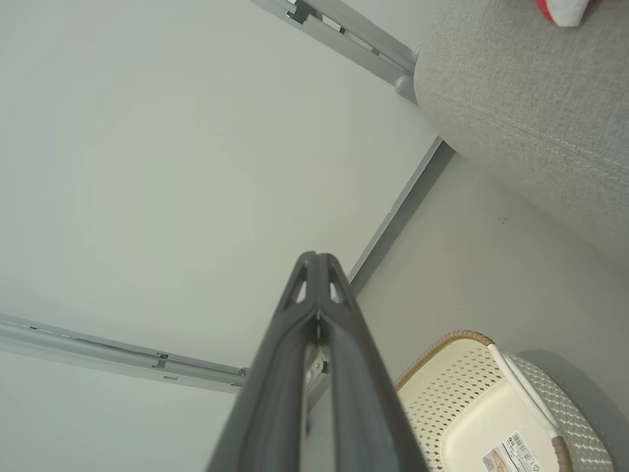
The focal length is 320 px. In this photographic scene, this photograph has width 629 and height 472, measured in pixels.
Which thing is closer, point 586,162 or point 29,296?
point 586,162

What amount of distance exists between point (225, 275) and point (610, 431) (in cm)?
79.4

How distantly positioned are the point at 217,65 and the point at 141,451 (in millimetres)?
991

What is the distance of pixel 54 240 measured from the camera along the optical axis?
760 mm

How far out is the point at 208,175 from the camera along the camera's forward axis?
742 mm

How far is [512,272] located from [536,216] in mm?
104

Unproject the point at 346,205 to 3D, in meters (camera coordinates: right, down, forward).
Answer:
(0.081, -0.076, 0.823)

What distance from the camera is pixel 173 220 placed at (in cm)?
78.4

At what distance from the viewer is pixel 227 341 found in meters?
1.00

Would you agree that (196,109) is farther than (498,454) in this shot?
Yes

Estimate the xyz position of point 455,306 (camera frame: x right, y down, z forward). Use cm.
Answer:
(28.3, 14.3, 65.3)

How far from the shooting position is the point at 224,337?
0.99 m

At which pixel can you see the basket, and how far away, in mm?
(497, 412), 496 mm

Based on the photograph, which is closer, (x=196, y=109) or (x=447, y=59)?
(x=447, y=59)

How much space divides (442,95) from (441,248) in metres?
0.45

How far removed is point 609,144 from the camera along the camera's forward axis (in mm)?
176

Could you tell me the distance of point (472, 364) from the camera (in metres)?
0.48

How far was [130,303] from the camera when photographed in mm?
885
